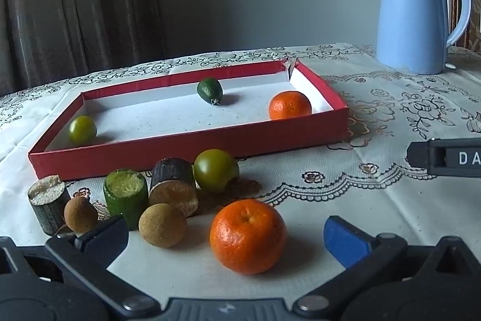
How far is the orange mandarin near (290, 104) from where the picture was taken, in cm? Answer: Around 28.2 cm
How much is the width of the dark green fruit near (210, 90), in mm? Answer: Around 34 mm
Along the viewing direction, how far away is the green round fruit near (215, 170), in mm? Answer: Around 215 mm
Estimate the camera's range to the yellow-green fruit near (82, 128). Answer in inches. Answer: Around 11.9 in
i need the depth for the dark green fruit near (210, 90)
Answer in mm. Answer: Around 369 mm
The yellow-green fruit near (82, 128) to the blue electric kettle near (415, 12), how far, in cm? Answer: Around 55.9 cm
